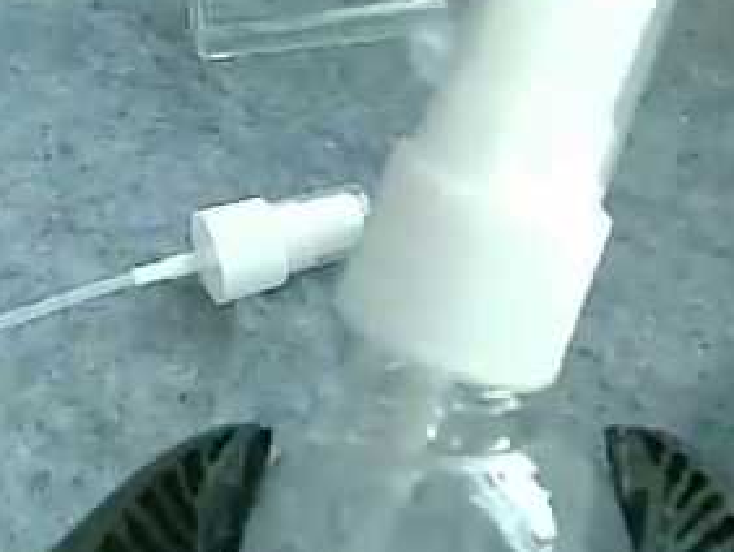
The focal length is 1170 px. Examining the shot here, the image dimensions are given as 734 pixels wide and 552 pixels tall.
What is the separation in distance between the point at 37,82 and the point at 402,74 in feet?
0.332

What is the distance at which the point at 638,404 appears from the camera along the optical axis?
0.879 feet

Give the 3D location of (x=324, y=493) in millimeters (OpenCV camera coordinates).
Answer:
(-4, 20, 111)

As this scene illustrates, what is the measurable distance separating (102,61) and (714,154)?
0.176m

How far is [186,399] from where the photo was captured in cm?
26.7

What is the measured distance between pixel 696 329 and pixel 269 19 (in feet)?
0.525

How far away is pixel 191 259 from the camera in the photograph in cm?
27.6

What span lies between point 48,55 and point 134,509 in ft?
0.854

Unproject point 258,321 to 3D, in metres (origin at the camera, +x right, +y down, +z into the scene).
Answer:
(-0.025, 0.011, 0.281)

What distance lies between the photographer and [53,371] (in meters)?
0.272

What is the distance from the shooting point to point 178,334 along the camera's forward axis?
0.279 meters

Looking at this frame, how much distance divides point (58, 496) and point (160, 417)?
0.026m

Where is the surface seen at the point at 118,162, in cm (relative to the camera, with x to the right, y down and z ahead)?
(-6.5, -3.0, 31.4)

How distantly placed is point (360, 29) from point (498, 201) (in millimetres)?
267

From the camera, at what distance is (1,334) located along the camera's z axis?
0.912 feet

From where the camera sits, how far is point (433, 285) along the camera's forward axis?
0.097m

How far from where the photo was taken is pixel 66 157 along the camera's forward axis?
1.035 feet

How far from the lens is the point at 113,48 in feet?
1.129
